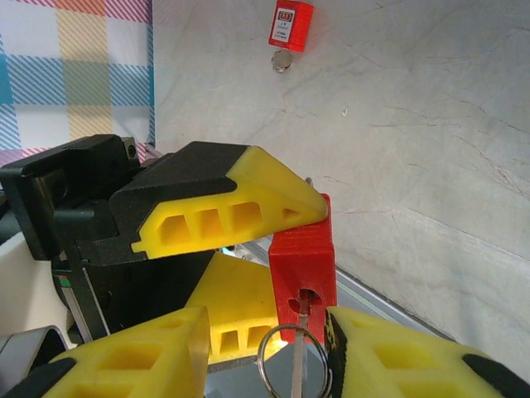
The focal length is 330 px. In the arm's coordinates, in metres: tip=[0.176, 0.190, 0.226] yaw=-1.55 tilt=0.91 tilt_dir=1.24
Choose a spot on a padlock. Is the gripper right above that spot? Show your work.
Padlock: at (304, 269)
Where the gripper would land: (308, 303)
Gap right in the image ≈ 0.000 m
Gap up in the image ≈ 0.012 m
Image right, in the arm's axes = (cos(yaw), sin(yaw)) = (cos(-1.55), sin(-1.55)) = (0.021, -1.000)
Image up, in the arm's axes = (-sin(yaw), cos(yaw)) = (1.000, 0.021)
Move = gap right × image right + gap up × image up = 0.000 × (0.021, -1.000) + 0.012 × (1.000, 0.021) = (0.012, 0.000) m
Goal = tip + move = (0.176, 0.190) + (0.012, 0.000) = (0.188, 0.190) m
Distance to move = √(0.012² + 0.000²) = 0.012 m
Lined up (within 0.02 m)? 0.012 < 0.02, so yes
